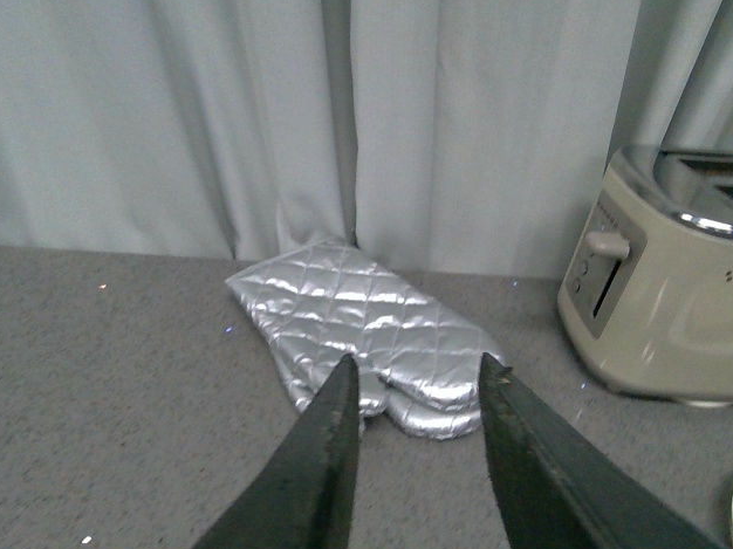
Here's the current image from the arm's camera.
Operator: Estimate how far from the lens the spot at pixel (x=125, y=468) is. (in inches) A rough figure will do.
Robot: 13 inches
Operator: So how far away from us is the spot at pixel (x=14, y=49) in this picture? (in inches) A rough figure will do.
Robot: 18 inches
Operator: the depth at the spot at pixel (x=639, y=263)? (in inches) A rough figure will do.
Robot: 14 inches
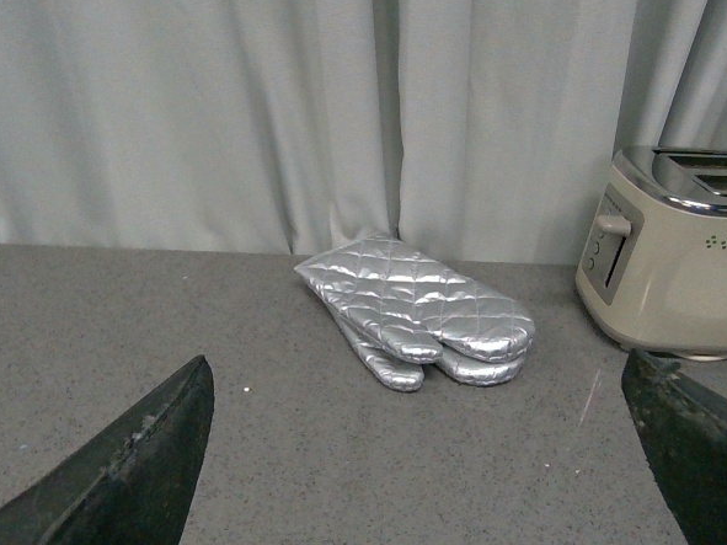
Operator: Estimate how far from the lens the spot at pixel (x=401, y=485) is. (in inches) A rough figure will do.
Robot: 15 inches
Operator: So how far away from us is the spot at pixel (x=418, y=103) in this picture? (in inches) A rough figure will do.
Robot: 22 inches
Operator: the depth at the spot at pixel (x=250, y=246)? (in inches) A rough figure will do.
Robot: 28 inches
